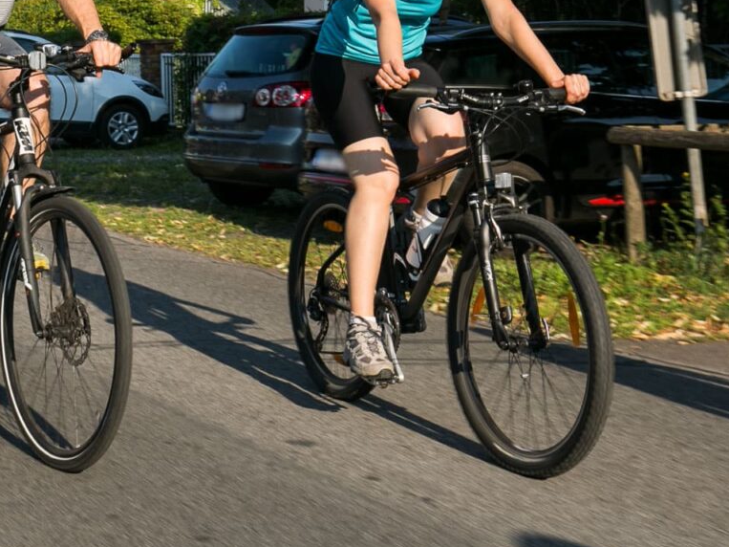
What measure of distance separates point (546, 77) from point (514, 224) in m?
0.66

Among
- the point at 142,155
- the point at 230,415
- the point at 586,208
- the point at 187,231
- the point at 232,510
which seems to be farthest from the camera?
the point at 142,155

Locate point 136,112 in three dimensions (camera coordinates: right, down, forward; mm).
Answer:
(-3183, -2244, 20159)

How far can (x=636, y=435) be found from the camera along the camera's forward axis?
5.08 metres

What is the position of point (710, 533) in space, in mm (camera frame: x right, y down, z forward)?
(957, 718, 4032)

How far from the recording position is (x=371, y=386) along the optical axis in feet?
17.7

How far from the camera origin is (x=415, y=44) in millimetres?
5184

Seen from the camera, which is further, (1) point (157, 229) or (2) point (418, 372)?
(1) point (157, 229)

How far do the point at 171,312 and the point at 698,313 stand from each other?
2679 mm

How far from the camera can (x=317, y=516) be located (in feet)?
13.6

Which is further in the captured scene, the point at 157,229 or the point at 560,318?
the point at 157,229

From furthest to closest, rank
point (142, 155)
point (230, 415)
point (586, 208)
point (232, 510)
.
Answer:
point (142, 155)
point (586, 208)
point (230, 415)
point (232, 510)

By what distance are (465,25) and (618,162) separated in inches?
56.6

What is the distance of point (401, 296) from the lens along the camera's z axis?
16.9 ft

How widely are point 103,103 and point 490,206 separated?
15.8m

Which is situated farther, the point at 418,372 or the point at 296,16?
the point at 296,16

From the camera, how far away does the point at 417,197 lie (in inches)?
205

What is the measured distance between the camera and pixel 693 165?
27.8ft

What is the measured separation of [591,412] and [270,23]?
282 inches

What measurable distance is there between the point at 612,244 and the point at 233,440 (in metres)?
4.69

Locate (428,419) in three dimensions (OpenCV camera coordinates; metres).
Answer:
(0.23, 0.53, 5.28)

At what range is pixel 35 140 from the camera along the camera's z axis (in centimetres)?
475

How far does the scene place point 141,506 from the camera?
13.9 feet
